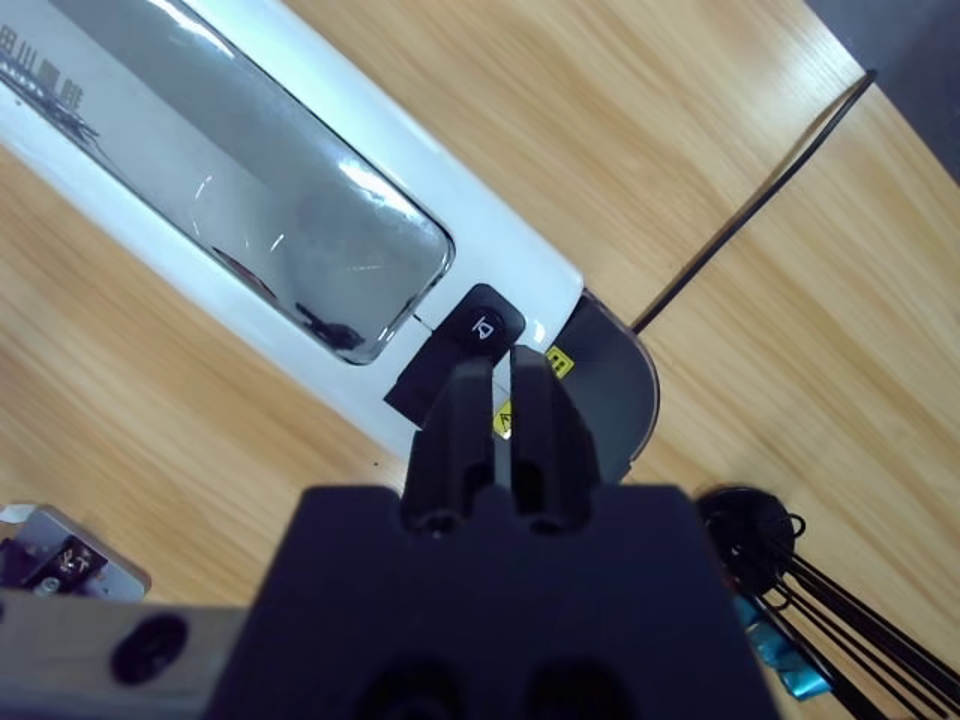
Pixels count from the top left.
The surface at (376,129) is 213 mm above the table.
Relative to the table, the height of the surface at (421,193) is 214 mm.
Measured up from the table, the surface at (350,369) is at 214 mm.
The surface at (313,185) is 215 mm above the table.
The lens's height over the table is 355 mm.
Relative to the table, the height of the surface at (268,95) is 214 mm.
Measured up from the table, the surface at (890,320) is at 0 mm.
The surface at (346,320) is 215 mm above the table.
